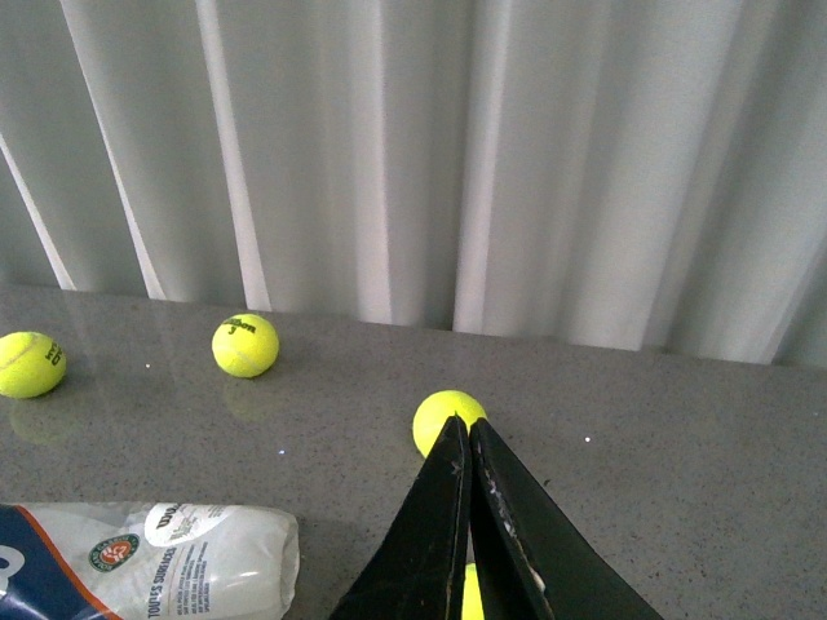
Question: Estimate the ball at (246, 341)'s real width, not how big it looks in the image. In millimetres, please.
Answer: Roughly 67 millimetres.

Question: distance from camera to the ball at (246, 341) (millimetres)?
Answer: Approximately 530 millimetres.

